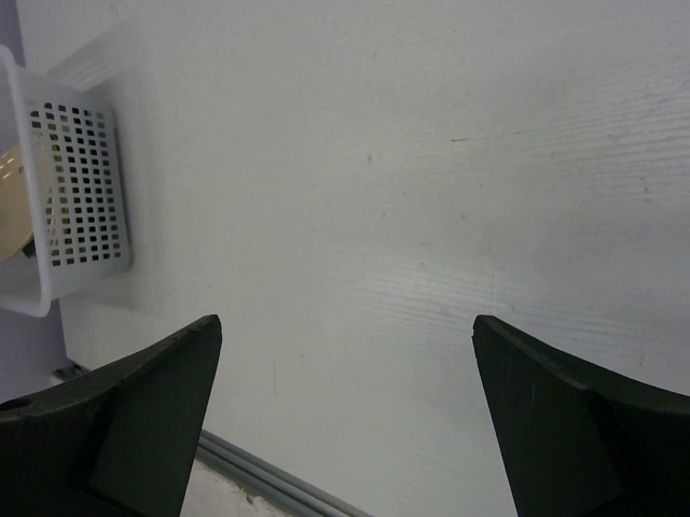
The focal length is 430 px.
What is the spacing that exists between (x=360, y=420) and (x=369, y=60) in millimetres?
251

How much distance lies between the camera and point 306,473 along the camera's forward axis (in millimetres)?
360

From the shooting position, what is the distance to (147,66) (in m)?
0.435

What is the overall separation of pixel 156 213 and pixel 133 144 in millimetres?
87

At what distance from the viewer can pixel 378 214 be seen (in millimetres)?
282

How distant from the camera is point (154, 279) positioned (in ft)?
1.578

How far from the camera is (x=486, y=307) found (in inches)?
9.58

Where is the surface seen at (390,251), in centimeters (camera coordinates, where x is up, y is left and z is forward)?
(0.7, -2.7, 27.9)

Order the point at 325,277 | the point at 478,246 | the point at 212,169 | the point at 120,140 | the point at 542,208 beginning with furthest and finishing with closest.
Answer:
1. the point at 120,140
2. the point at 212,169
3. the point at 325,277
4. the point at 478,246
5. the point at 542,208

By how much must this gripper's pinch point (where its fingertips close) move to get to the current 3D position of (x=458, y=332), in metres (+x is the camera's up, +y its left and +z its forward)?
(-0.020, -0.068, 0.108)

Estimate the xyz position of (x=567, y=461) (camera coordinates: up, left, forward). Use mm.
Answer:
(-41, -45, 87)

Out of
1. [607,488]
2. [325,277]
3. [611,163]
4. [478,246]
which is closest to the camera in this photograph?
[607,488]

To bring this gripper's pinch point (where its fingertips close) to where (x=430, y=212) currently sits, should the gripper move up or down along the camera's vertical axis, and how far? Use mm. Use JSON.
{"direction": "up", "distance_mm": 53}

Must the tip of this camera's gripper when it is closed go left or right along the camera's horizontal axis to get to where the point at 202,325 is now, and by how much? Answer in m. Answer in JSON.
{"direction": "left", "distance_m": 0.045}

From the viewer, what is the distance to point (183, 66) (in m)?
0.395

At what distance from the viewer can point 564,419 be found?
87 millimetres

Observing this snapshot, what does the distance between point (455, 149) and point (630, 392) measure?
0.188 meters

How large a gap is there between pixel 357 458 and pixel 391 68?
10.92 inches

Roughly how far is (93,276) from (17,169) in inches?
7.46

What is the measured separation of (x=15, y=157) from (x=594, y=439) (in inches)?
25.65

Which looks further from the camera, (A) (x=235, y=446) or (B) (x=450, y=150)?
(A) (x=235, y=446)

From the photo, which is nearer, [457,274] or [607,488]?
[607,488]

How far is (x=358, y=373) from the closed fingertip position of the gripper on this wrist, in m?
0.172

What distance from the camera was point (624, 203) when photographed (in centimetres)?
19.5

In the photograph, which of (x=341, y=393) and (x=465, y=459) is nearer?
(x=465, y=459)

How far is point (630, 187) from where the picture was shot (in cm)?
19.4

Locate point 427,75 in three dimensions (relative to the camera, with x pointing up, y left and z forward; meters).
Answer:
(0.109, -0.045, 0.248)
